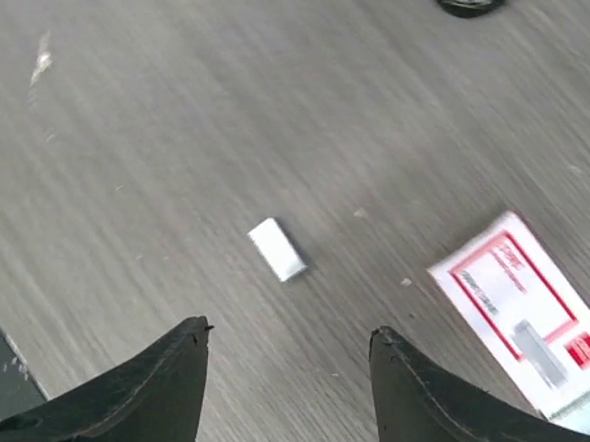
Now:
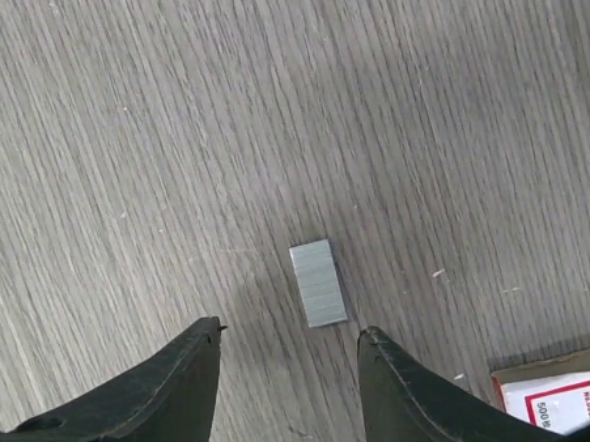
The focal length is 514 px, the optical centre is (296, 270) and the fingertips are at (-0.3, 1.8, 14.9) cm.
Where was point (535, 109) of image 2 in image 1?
[377, 79]
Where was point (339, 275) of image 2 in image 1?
[289, 238]
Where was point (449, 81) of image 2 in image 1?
[315, 87]
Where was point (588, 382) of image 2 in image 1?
[488, 243]
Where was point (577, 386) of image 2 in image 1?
[482, 249]
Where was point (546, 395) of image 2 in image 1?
[463, 264]
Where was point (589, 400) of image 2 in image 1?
[497, 256]
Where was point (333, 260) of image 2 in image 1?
[281, 229]
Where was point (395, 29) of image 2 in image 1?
[268, 68]
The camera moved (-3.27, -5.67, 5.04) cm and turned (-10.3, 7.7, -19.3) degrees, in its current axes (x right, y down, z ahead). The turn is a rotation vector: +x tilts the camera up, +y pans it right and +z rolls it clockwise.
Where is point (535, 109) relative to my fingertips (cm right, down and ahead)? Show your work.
In image 1: (377, 79)
Lens distortion: small
Without the rotation = (377, 79) rotated by (10.3, -7.7, 19.3) degrees = (390, 2)
Shift in x = 390 - 535 = -145 px
Pixels from centre = 390 - 296 = 94 px
Depth = (focal length * move right - pixels from centre * move ahead) / shift = (514 * (-3.27) - 94 * 5.04) / (-145) = (-1680.78 - 473.76) / (-145) = -2154.54 / (-145) = 14.9 cm
Right of the camera = (x - centre x) * depth / focal length = (535 - 296) * 14.9 / 514 = 6.9 cm
Down from the camera = (y - centre y) * depth / focal length = (109 - 270) * 14.9 / 514 = -4.7 cm
From the fingertips = (right, down, depth) - fingertips = (6.9, -4.7, 14.9) - (-0.3, 1.8, 14.9) = (7.2, -6.5, 0.0) cm
Would the fingertips close on that exact spot? no
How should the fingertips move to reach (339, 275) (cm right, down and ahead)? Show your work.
In image 1: (289, 238)
Lens distortion: small
Without the rotation = (289, 238) rotated by (10.3, -7.7, 19.3) degrees = (247, 132)
Shift in y = 132 - 275 = -143 px
Pixels from centre = 132 - 270 = -138 px
Depth = (focal length * move down - pixels from centre * move ahead) / shift = (514 * (-5.67) - (-138) * 5.04) / (-143) = (-2914.38 - (-695.52)) / (-143) = -2218.86 / (-143) = 15.5 cm
Right of the camera = (x - centre x) * depth / focal length = (339 - 296) * 15.5 / 514 = 1.3 cm
Down from the camera = (y - centre y) * depth / focal length = (275 - 270) * 15.5 / 514 = 0.2 cm
From the fingertips = (right, down, depth) - fingertips = (1.3, 0.2, 15.5) - (-0.3, 1.8, 14.9) = (1.6, -1.6, 0.6) cm
Would the fingertips close on that exact spot? no
